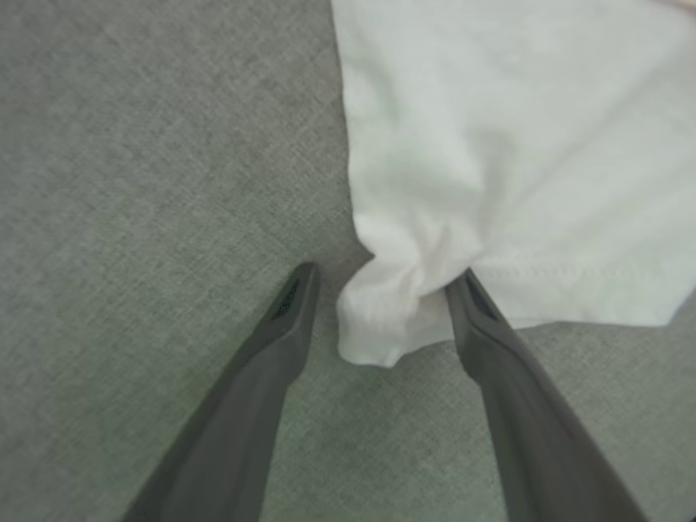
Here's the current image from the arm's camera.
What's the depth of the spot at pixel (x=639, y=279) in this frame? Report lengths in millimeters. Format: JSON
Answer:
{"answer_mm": 101}
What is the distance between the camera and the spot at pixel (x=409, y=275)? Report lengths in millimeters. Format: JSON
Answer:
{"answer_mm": 94}
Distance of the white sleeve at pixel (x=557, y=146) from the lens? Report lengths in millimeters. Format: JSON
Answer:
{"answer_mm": 89}
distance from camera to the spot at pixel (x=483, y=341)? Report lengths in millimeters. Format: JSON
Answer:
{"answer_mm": 77}
